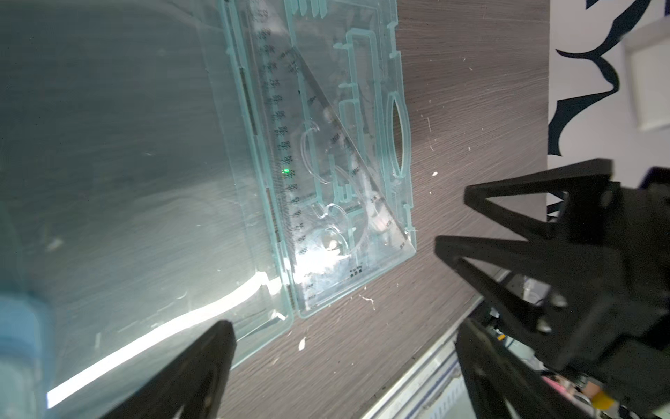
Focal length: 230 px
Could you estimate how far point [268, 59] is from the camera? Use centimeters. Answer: 17.1
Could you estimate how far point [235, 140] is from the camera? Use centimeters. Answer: 16.4
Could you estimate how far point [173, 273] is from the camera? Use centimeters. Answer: 15.2
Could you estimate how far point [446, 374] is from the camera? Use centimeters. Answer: 35.2
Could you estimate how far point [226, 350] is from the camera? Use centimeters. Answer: 9.0
